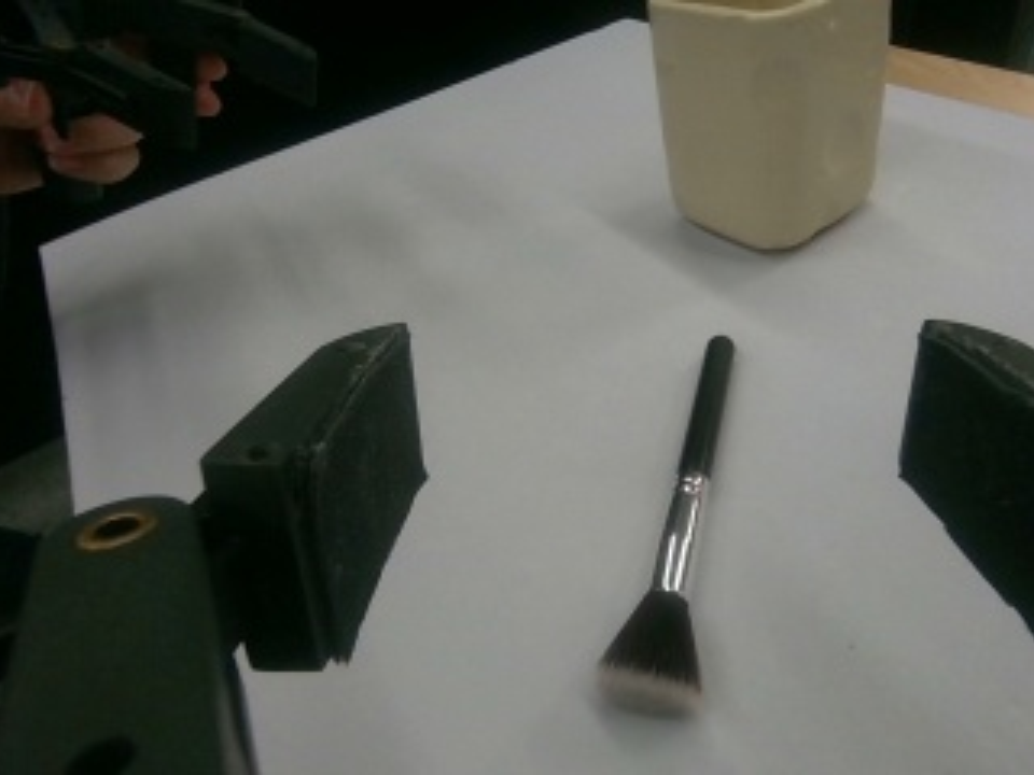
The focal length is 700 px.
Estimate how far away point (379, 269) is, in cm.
38.6
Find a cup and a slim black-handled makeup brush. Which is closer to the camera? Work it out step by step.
Cup: pixel (767, 62), depth ≈ 26.8 cm
Slim black-handled makeup brush: pixel (651, 663), depth ≈ 17.8 cm
Depths: 17.8 < 26.8
Answer: slim black-handled makeup brush
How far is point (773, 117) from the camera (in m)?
0.282
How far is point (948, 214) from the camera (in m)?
0.330
